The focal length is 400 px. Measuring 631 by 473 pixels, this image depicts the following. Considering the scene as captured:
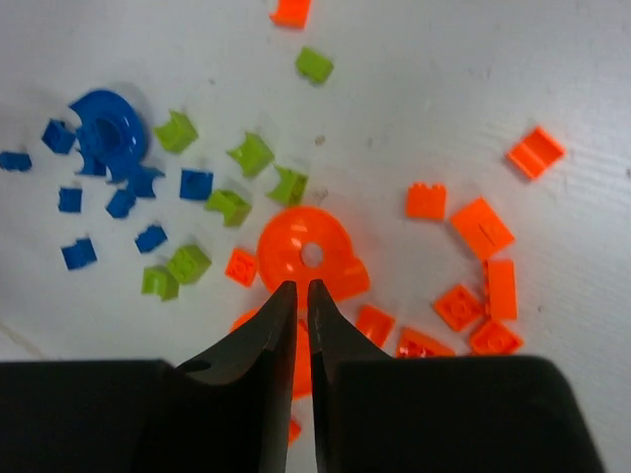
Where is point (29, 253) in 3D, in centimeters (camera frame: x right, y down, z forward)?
(-19.6, 1.2, 27.2)

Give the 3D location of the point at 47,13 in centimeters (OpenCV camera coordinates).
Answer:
(-17.0, -14.1, 25.1)

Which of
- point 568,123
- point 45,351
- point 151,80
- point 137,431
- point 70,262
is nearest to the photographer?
point 137,431

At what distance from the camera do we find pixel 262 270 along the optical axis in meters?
0.19

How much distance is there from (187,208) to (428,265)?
0.439 ft

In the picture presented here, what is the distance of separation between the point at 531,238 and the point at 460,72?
7.7 cm

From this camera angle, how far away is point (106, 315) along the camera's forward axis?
0.825ft

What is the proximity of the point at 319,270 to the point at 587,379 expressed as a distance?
12.2cm

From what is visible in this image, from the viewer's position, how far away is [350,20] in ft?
0.61

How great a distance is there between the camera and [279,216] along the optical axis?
0.19m

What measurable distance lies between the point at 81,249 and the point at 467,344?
229 mm

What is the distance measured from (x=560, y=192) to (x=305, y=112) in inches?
4.69

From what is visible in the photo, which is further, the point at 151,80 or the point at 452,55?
the point at 151,80

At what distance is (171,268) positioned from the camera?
0.22 meters

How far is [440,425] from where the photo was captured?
0.03m

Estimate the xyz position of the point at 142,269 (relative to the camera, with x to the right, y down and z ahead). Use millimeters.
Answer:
(-104, 20, 239)

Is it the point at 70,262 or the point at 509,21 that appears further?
the point at 70,262

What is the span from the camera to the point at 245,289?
216 mm

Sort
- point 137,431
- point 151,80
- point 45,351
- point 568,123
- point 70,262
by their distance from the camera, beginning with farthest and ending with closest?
point 45,351 → point 70,262 → point 151,80 → point 568,123 → point 137,431

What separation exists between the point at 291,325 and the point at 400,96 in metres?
0.13

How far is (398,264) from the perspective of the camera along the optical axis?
187mm

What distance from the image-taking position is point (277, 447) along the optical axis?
0.207 feet

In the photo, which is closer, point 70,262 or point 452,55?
point 452,55
